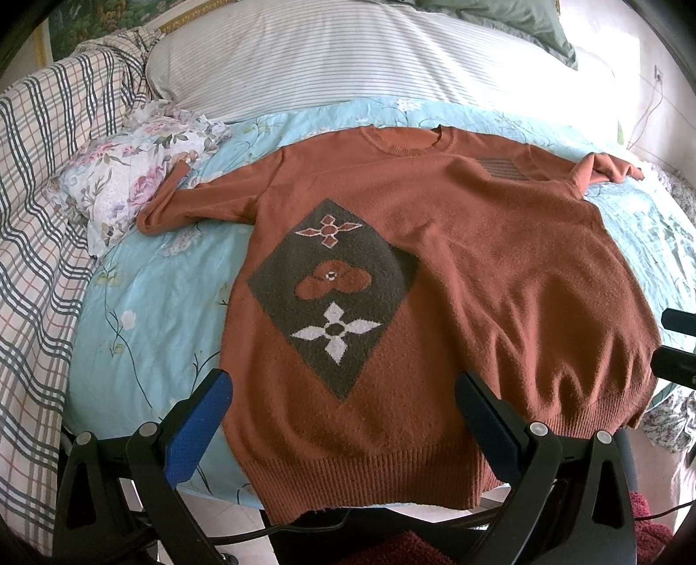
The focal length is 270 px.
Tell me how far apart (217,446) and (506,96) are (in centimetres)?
88.0

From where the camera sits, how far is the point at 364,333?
0.201 metres

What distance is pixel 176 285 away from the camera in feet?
0.960

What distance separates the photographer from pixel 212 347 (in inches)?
9.20

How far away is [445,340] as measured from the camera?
0.184 meters

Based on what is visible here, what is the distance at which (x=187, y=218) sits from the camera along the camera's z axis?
350 mm

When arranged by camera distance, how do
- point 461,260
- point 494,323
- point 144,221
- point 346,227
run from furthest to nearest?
point 144,221, point 346,227, point 461,260, point 494,323

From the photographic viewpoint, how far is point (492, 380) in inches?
5.75

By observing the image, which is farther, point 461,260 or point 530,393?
point 461,260

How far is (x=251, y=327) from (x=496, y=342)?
192 mm

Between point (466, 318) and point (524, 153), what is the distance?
0.402 metres

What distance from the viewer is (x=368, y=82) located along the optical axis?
518 mm

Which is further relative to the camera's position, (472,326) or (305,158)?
(305,158)

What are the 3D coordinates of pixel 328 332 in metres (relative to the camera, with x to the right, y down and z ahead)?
(-0.015, 0.038, 0.205)

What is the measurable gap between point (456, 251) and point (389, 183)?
0.138 metres

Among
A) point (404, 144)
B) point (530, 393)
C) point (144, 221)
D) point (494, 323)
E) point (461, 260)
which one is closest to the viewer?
point (530, 393)

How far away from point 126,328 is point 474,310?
0.385 meters

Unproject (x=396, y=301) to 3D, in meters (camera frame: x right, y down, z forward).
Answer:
(0.039, 0.015, 0.215)

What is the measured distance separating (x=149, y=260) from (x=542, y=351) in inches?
19.14

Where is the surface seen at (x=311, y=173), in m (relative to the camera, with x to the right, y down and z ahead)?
(-0.050, -0.152, 0.356)

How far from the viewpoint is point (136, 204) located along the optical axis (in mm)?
415

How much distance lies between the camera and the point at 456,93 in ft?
1.702

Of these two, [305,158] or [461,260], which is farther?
[305,158]
